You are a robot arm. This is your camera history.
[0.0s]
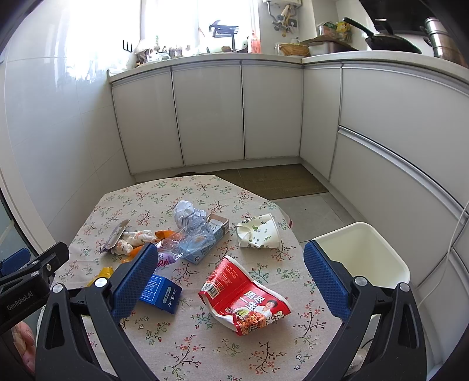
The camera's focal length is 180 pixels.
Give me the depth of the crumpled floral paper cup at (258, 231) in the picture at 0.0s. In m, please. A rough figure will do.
0.36 m

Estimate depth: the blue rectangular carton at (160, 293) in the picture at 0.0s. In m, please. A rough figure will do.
0.24 m

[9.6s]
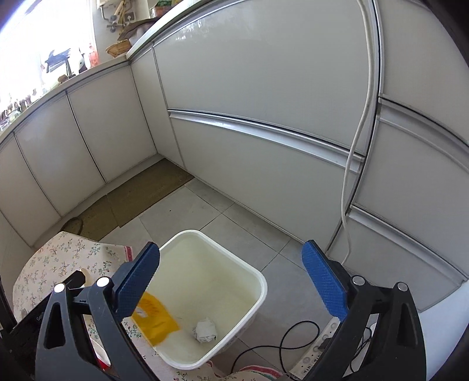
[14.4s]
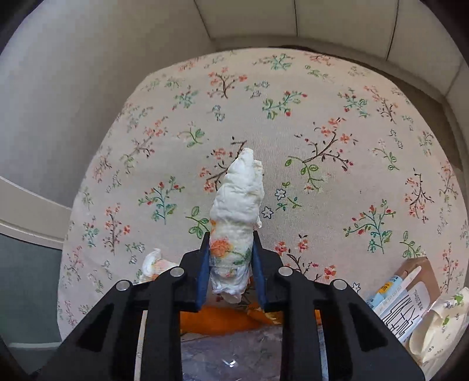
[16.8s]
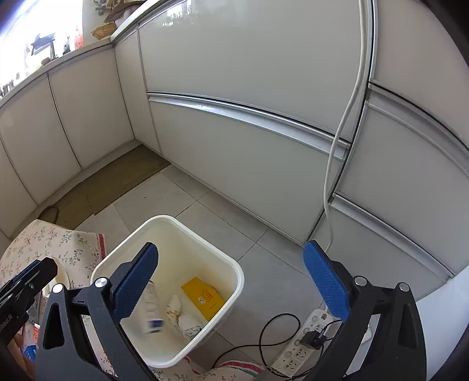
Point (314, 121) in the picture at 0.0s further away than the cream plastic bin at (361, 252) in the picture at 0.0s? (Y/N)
Y

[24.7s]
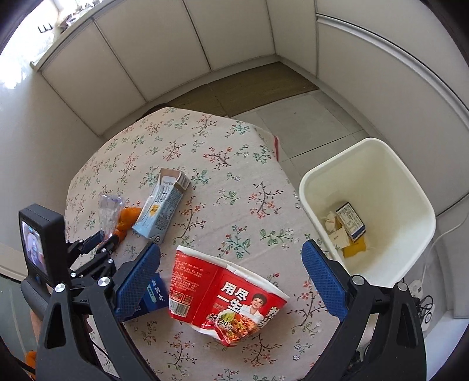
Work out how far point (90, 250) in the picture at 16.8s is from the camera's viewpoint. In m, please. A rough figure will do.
0.33 m

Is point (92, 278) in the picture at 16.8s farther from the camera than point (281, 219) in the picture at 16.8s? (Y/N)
N

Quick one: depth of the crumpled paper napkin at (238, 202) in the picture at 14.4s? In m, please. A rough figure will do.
0.10 m

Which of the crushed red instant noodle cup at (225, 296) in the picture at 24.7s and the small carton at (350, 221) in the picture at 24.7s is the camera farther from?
The small carton

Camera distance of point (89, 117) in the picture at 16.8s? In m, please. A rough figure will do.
0.70 m

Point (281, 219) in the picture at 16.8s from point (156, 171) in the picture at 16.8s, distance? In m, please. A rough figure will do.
0.69 m

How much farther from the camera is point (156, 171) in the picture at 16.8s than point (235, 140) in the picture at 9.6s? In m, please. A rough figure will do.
0.40 m

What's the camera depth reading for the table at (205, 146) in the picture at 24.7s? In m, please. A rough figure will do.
0.34 m

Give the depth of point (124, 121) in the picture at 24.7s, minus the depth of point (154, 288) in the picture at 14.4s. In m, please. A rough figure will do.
0.85 m

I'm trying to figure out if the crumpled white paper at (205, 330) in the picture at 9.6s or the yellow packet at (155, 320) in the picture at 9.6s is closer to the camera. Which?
The yellow packet

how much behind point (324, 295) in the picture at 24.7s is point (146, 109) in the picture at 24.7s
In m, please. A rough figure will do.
0.84 m

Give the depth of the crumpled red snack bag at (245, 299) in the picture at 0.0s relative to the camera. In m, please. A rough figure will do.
0.24 m

